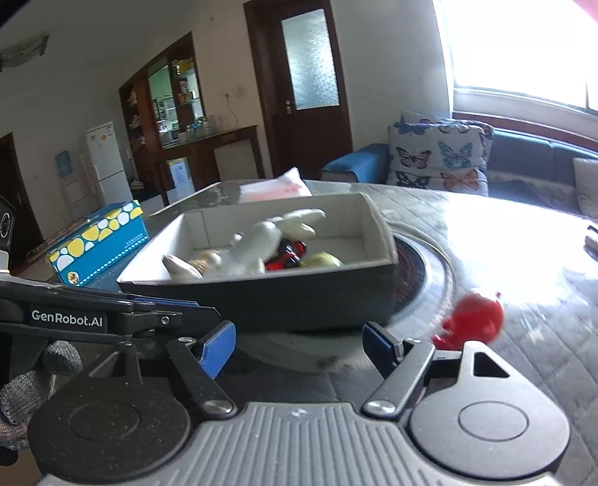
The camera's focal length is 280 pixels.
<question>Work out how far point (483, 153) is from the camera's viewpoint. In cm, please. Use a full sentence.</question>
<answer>Point (483, 153) has a depth from the camera of 128.6 cm.</answer>
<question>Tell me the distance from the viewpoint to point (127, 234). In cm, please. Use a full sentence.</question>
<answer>The range from the camera to point (127, 234) is 49.2 cm.</answer>
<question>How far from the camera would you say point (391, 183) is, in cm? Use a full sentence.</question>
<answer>Seen from the camera, point (391, 183) lies at a depth of 154.1 cm.</answer>
